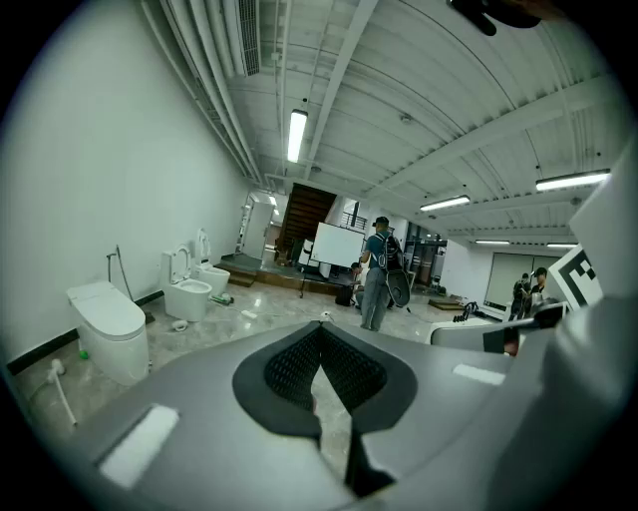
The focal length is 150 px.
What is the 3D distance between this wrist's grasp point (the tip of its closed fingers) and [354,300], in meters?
2.856

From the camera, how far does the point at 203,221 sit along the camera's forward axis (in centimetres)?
209.7

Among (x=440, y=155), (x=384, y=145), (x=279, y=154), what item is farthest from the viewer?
(x=279, y=154)

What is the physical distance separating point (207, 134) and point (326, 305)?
3.241 metres

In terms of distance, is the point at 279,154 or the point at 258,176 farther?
the point at 258,176

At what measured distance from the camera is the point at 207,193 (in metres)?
2.019

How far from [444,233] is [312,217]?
3299 mm

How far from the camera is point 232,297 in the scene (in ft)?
6.194

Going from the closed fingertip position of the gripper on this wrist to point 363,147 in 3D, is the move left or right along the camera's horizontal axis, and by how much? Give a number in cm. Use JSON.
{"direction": "right", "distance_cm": 55.8}

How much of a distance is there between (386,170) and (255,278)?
121.79 inches

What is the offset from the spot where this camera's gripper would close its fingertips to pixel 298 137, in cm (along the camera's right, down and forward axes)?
(-28.1, -147.2, 144.5)

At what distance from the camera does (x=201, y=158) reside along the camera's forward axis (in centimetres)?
159.8

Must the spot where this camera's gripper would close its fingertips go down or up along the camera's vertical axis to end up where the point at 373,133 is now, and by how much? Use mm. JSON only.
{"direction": "up", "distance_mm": 1482}

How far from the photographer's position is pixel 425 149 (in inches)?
54.19

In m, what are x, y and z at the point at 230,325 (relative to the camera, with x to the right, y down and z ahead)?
(-0.953, 0.760, 1.369)

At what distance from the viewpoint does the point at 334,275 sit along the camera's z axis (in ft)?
12.034

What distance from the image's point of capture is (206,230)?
2237 millimetres

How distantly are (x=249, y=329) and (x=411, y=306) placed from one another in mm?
3144

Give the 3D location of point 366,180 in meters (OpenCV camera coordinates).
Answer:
(0.806, -1.318, 2.475)

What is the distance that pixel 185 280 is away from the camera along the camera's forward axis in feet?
4.236

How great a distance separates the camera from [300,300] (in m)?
2.479

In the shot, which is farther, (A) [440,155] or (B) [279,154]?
(B) [279,154]

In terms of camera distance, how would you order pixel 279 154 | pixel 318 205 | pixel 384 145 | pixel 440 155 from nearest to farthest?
1. pixel 440 155
2. pixel 384 145
3. pixel 279 154
4. pixel 318 205

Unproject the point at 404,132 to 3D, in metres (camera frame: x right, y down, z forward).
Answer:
(0.920, -1.350, 1.275)

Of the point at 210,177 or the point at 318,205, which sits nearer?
the point at 210,177

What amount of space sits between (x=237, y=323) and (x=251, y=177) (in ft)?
10.445

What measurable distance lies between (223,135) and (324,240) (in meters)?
2.434
